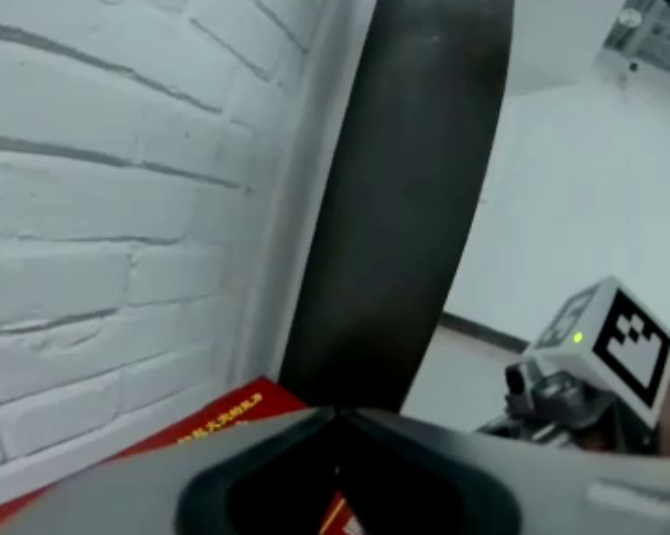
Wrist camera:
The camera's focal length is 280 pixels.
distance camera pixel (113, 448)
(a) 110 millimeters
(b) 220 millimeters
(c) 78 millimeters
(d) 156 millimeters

b

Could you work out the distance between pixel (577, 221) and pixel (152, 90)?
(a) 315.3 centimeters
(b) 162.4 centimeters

a

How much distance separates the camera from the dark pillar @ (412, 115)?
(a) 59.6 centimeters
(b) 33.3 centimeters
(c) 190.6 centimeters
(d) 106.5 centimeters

b

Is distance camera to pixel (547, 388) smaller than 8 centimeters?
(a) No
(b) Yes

a

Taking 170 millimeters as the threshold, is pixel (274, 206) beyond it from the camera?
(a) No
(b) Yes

b

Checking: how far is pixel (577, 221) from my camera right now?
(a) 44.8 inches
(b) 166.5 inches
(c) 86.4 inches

c

